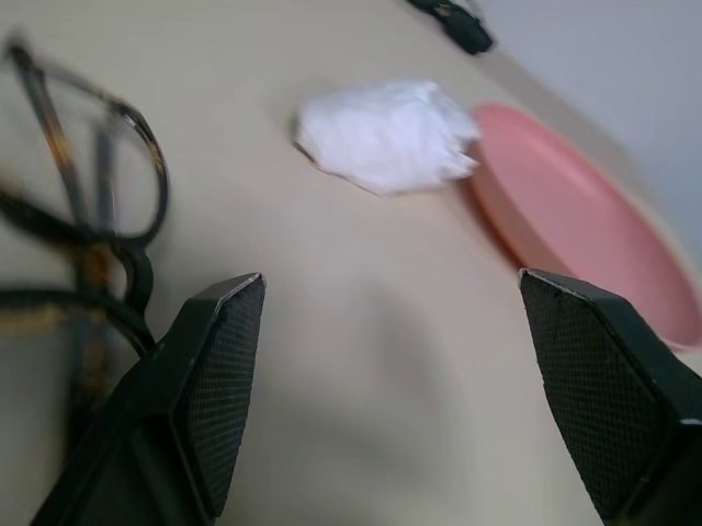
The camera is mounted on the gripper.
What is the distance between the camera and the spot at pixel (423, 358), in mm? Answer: Around 158 mm.
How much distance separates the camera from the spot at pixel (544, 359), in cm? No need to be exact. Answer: It's 9 cm away.
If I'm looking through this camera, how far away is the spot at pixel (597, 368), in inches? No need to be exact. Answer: About 3 in.
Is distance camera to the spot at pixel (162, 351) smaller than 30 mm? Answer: Nope.
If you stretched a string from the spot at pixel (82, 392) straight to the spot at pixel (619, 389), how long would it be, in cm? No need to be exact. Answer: I'd say 10 cm.
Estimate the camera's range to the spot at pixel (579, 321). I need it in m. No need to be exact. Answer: It's about 0.08 m away.
